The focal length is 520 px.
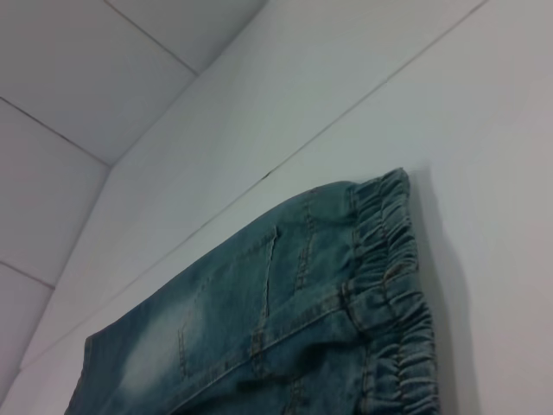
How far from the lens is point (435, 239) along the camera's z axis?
0.30 m

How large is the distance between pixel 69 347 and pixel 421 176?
0.64 m

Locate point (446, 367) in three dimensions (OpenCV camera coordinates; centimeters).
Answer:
(7.8, 7.5, 25.0)

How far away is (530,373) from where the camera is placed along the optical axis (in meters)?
0.22

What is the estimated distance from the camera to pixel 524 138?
0.29 meters

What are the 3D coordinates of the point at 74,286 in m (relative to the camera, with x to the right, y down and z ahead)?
(-0.381, 0.143, 0.972)

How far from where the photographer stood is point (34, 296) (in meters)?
1.05

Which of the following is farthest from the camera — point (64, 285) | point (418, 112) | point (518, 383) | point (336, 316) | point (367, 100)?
point (64, 285)

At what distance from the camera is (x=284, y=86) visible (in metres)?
0.67

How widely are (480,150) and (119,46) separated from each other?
3.083 ft

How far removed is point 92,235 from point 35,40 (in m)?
0.42

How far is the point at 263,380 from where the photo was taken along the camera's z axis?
0.31 m

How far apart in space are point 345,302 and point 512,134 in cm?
13.7

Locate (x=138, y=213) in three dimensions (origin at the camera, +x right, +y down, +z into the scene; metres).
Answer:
(-0.244, 0.009, 0.896)

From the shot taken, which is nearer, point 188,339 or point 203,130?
point 188,339

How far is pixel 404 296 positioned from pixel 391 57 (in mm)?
278

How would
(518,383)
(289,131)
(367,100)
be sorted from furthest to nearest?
(289,131), (367,100), (518,383)

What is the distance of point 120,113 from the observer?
1204 millimetres

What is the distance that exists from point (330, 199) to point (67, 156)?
41.09 inches

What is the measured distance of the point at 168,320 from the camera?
0.52 meters

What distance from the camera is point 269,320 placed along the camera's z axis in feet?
1.04

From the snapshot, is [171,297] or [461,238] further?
[171,297]

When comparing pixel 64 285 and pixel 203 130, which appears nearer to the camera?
pixel 203 130
